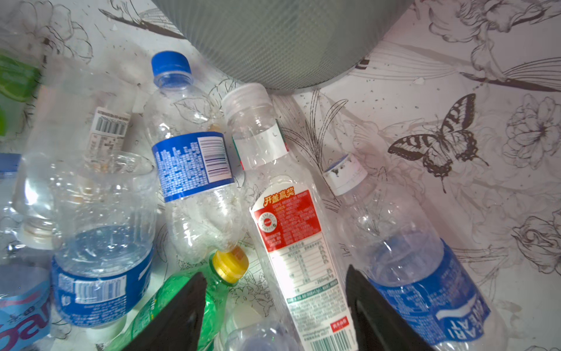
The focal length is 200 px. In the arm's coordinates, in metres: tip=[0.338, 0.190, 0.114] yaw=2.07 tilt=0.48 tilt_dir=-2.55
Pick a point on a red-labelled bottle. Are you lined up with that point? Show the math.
Red-labelled bottle: at (288, 231)
Going straight down, the gripper lands at: (279, 252)
Error right in the picture ≈ 0.006 m
Error up in the picture ≈ 0.014 m
Picture right, in the arm's axes = (cos(yaw), sin(yaw)) = (cos(2.07), sin(2.07)) = (-0.479, 0.878)
Picture up, in the arm's axes = (-sin(yaw), cos(yaw)) = (-0.878, -0.479)
Move = error right * picture right + error up * picture up = 0.006 * (-0.479, 0.878) + 0.014 * (-0.878, -0.479) = (-0.015, -0.001) m
Target = tip + move = (0.338, 0.190) + (-0.015, -0.001) = (0.323, 0.189) m
Distance to move = sqrt((-0.015)^2 + (-0.001)^2) = 0.015 m
Lined up (within 0.02 m)? 0.015 < 0.02, so yes
